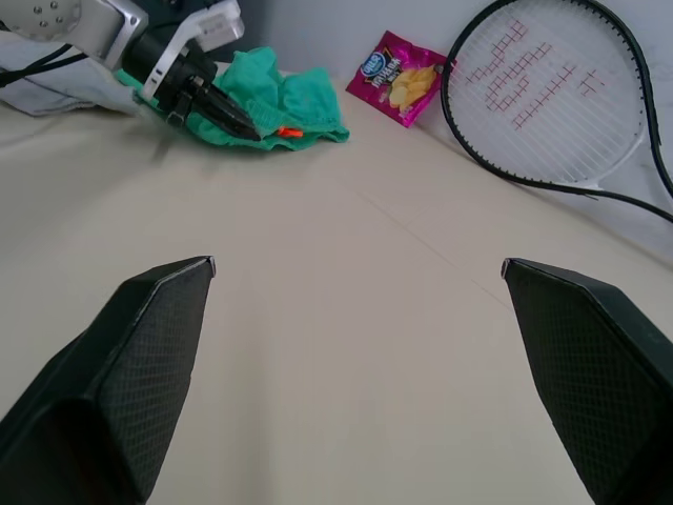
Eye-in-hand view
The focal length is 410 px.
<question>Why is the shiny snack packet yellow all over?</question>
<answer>The packet is actually mostly pink or magenta, not yellow all over.</answer>
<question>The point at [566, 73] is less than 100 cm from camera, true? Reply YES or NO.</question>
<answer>YES.</answer>
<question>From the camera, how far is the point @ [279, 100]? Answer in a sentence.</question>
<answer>From the look of it, the point @ [279, 100] is 55.2 cm from the camera.</answer>
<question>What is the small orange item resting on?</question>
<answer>the green cloth</answer>
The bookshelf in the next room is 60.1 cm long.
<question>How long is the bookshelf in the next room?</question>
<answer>60.1 cm</answer>
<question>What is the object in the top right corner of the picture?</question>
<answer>a racket</answer>
